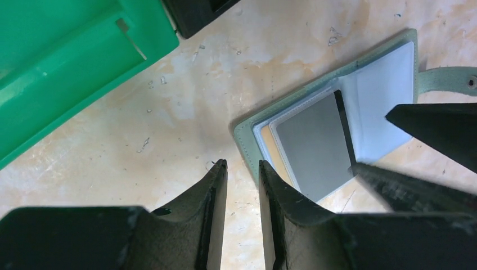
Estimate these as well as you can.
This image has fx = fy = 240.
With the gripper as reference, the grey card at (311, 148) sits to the right.
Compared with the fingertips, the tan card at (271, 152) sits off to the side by 2.1 cm right.
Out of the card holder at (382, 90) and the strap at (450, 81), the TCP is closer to the card holder.
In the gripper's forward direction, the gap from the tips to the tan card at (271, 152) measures 2.1 cm.
